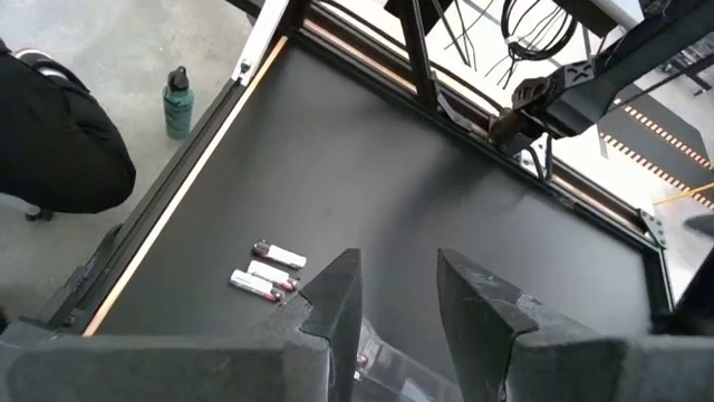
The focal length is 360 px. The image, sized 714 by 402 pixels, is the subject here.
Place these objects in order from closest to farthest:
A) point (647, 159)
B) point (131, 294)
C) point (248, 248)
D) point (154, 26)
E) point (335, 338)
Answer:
point (335, 338)
point (131, 294)
point (248, 248)
point (154, 26)
point (647, 159)

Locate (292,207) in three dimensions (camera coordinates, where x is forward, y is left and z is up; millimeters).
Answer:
(381, 73, -4)

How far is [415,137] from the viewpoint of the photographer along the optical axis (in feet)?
1.66

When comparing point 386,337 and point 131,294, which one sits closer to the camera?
point 131,294

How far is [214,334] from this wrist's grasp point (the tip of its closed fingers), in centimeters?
25.2

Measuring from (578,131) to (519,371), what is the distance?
0.49 m

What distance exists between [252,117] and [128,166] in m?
0.57

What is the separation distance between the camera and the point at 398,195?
17.71 inches

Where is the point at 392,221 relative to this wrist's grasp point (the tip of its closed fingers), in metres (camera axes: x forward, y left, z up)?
(0.320, -0.025, -0.004)

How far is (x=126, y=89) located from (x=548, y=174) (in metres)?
1.25

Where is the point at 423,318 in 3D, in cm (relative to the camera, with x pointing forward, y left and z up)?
(39.2, -6.7, -12.6)

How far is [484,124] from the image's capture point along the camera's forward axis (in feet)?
1.86

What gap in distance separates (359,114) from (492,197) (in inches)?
8.92

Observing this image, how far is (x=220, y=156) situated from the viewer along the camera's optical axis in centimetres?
37.0

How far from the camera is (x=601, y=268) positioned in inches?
22.52

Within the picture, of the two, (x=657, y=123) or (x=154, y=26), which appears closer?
(x=154, y=26)

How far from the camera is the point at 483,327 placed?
75mm

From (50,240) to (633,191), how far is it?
1336mm

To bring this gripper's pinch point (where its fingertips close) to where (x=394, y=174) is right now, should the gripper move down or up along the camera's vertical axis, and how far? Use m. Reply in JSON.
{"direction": "up", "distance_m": 0.055}

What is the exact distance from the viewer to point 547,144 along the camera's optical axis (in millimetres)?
577

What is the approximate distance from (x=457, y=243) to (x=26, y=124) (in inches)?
26.26

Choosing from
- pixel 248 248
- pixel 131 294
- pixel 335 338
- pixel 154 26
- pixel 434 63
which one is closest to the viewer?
pixel 335 338

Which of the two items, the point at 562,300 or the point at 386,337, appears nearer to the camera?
the point at 386,337

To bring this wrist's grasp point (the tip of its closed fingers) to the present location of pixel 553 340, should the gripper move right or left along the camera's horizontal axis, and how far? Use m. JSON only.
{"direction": "right", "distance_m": 0.020}

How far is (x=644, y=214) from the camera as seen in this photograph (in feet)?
2.17

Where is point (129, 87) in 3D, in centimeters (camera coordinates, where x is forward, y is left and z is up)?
(116.6, 75.8, 37.7)

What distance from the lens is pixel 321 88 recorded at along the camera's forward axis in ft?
1.53
